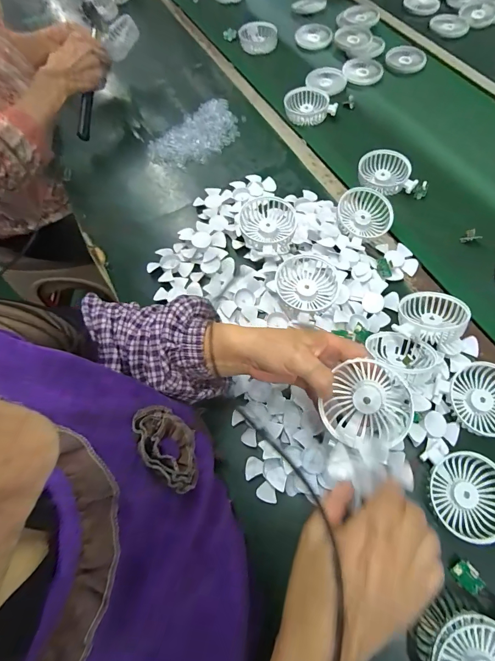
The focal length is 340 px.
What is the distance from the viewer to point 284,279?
490 millimetres

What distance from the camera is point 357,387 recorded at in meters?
0.332

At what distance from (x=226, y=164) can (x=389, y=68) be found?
478 millimetres

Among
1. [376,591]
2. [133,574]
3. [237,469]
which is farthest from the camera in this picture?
[237,469]

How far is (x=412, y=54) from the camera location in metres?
0.747

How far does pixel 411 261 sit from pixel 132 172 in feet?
1.888

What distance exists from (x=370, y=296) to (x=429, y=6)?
954mm

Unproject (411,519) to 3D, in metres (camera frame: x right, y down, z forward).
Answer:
(0.122, 0.138, 0.234)

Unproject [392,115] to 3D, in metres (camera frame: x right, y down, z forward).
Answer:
(0.321, -0.470, 0.694)

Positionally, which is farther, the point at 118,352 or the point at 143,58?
the point at 143,58

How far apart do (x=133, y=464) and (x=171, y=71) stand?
91.1 centimetres

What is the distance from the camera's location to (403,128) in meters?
0.668

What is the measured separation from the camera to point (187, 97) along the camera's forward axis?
30.82 inches

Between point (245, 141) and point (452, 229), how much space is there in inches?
17.26

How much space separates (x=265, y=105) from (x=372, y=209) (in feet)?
1.286

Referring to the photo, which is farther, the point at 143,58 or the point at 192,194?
the point at 143,58

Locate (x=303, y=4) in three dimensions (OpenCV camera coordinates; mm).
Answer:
(163, -898, 909)

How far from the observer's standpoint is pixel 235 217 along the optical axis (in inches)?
23.11

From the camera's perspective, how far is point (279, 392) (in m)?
0.445

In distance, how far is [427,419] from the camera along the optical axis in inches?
15.61

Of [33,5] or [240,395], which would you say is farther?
[33,5]

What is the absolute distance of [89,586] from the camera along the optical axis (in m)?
0.196

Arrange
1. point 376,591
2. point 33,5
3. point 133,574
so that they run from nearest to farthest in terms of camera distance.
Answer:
1. point 376,591
2. point 133,574
3. point 33,5
